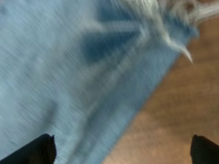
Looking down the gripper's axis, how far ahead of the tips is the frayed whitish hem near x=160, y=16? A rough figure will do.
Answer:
2 inches along the approach axis.
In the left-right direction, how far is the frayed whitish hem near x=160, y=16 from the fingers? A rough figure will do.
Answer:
1 inch right, more or less.
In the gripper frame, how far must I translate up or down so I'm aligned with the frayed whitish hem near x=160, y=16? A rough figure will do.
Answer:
Should be 2 inches up.
